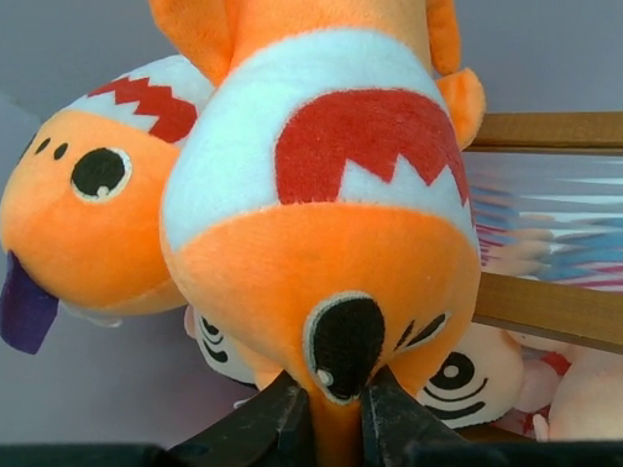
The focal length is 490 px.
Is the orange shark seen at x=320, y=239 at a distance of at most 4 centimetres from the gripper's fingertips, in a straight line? Nope
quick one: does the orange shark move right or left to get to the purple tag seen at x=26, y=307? Left
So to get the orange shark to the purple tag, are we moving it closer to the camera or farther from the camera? Farther
